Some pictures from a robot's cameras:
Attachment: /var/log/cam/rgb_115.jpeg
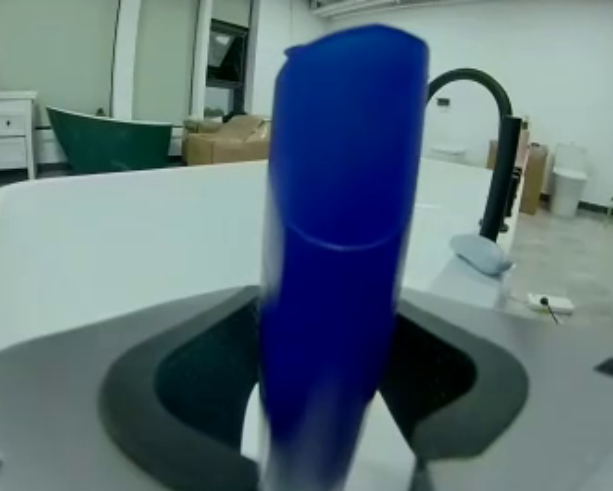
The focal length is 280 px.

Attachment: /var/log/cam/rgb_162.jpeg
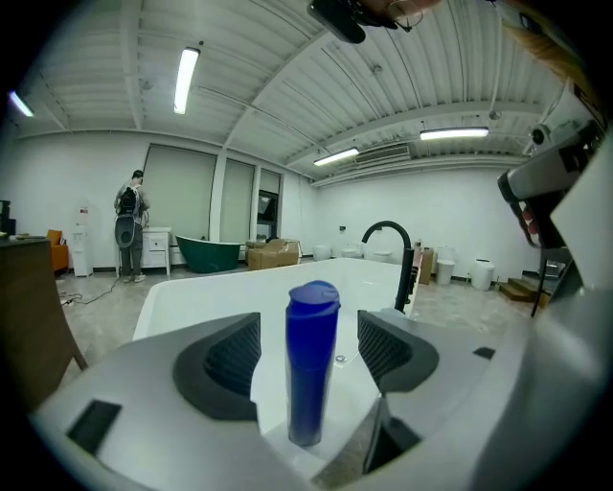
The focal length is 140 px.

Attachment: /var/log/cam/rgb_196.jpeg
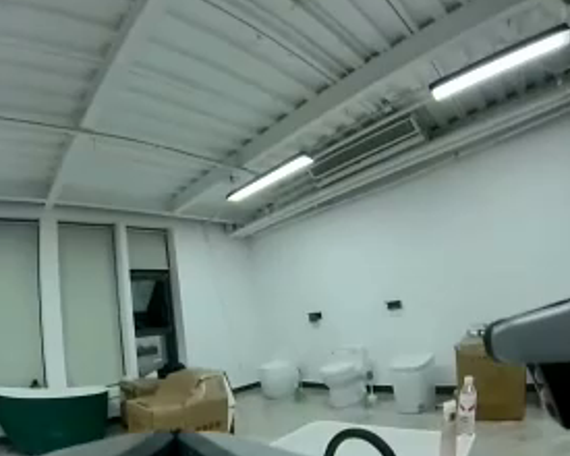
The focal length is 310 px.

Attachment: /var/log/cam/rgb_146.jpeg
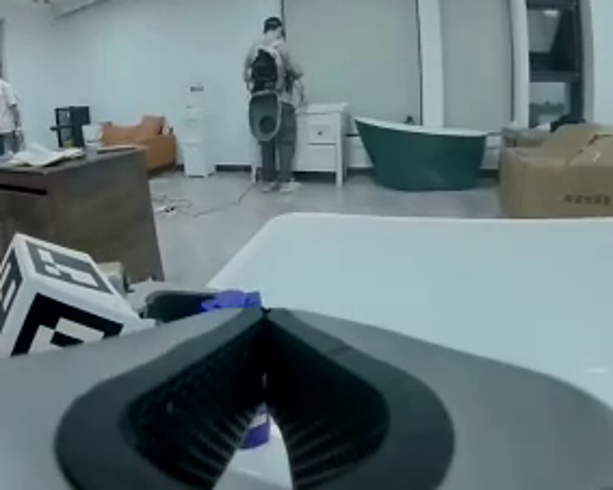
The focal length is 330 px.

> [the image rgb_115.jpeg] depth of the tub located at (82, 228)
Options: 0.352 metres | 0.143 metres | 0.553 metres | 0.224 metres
0.352 metres
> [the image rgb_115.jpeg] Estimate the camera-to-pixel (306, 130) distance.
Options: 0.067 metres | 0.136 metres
0.067 metres
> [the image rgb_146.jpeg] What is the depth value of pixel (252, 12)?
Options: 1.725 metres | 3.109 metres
3.109 metres
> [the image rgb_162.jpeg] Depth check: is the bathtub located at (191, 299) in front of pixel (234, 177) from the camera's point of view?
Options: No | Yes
Yes
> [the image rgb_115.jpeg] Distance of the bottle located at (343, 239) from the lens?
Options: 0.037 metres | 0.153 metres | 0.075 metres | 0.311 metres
0.075 metres
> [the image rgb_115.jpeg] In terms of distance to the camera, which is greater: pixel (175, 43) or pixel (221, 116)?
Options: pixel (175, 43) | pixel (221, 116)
pixel (221, 116)
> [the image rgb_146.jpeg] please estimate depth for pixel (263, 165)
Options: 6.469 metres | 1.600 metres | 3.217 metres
3.217 metres
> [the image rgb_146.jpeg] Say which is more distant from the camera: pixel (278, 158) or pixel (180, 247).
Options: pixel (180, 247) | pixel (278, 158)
pixel (278, 158)
